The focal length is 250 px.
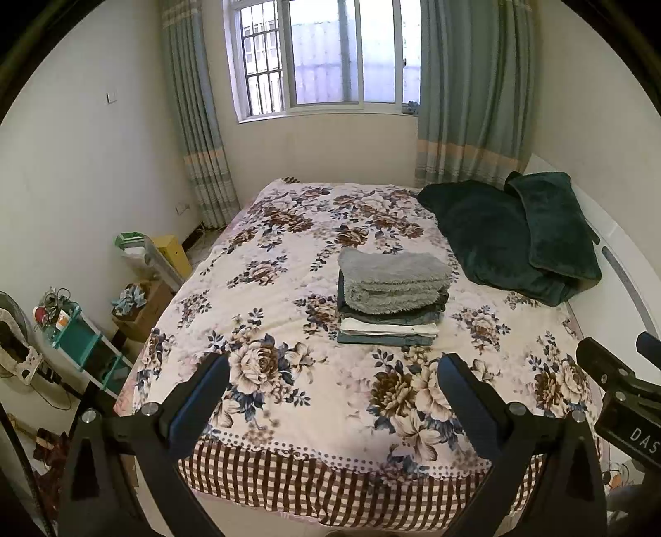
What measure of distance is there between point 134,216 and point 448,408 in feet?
7.251

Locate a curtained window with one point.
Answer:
[330,53]

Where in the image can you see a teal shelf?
[78,339]

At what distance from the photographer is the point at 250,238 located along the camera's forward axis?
4.180 feet

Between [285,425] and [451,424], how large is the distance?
47.2 centimetres

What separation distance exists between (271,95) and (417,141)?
1270 millimetres

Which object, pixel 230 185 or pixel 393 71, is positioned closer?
pixel 393 71

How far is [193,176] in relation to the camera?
1.898 meters

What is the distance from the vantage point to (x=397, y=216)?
137.0 centimetres

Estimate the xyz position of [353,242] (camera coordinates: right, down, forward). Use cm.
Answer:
(8.5, -17.3, 120.1)

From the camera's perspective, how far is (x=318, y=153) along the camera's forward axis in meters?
1.790

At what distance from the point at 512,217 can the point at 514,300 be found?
0.388 metres

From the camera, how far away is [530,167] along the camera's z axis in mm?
1298

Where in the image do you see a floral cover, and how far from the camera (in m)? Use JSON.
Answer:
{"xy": [288, 256], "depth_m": 1.139}

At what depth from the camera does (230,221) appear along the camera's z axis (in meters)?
2.229

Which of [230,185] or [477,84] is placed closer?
[477,84]

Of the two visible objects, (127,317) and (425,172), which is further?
(425,172)

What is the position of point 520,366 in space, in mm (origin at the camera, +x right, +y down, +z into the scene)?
(654, 308, 682)

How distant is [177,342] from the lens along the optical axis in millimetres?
819

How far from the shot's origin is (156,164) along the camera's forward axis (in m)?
1.536
